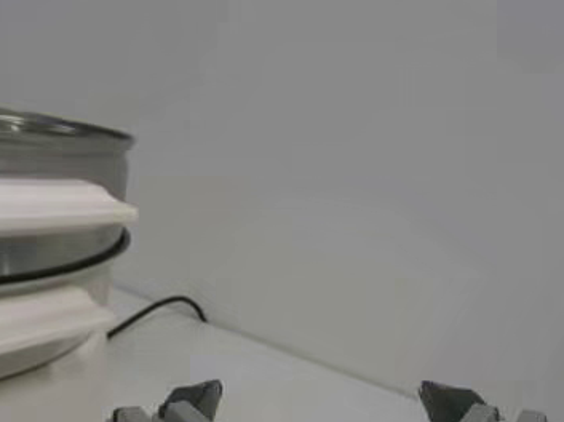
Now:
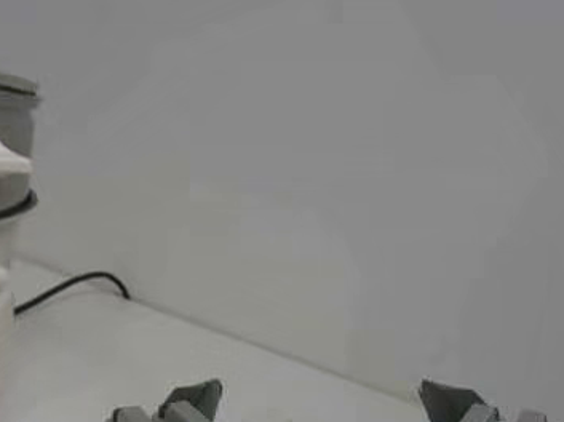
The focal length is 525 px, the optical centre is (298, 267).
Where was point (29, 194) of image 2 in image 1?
[123, 232]
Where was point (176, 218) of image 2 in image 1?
[250, 241]
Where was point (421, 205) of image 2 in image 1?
[504, 226]
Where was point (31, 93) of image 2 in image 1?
[125, 137]
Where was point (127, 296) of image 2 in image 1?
[203, 319]
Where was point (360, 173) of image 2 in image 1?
[438, 194]
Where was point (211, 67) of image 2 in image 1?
[284, 92]
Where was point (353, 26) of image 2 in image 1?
[430, 45]
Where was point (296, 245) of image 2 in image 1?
[372, 268]
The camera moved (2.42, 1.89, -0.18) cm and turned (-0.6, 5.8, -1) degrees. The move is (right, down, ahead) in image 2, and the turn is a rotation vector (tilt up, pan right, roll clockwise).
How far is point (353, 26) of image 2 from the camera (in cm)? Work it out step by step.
Match in image 1: (430, 45)
Lens distortion: small
With the camera's turn undone = (430, 45) rotated by (0.6, -5.8, 1) degrees = (379, 45)
Parallax in x = 379 - 353 = 26 px
Pixels from centre = 379 - 298 = 81 px
Depth = (focal length * move right - pixels from centre * move ahead) / parallax = (525 * 2.42 - 81 * (-0.18)) / 26 = (1270.5 - (-14.58)) / 26 = 1285.08 / 26 = 49.4 cm
